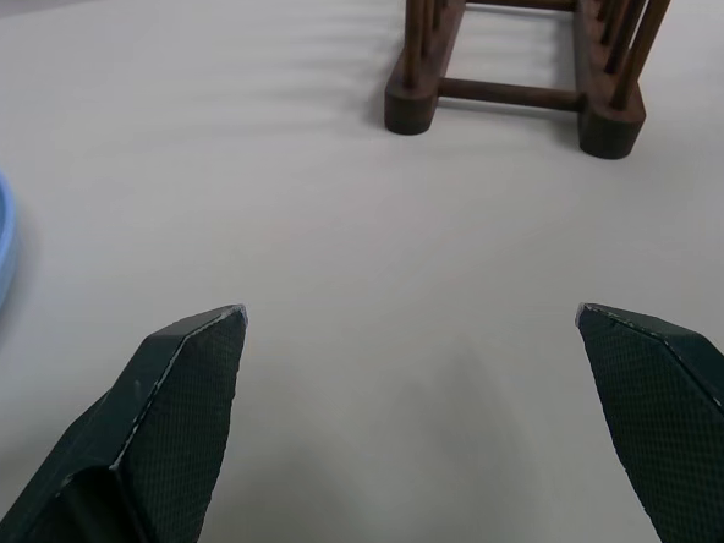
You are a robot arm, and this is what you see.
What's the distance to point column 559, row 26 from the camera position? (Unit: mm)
About 316 mm.
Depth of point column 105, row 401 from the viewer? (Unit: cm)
About 6.4 cm.
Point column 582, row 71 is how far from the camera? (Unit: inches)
About 9.6 in.
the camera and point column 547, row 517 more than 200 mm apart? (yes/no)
No.
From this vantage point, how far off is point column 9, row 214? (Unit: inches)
About 6.3 in.
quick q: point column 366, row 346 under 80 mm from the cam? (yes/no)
No.
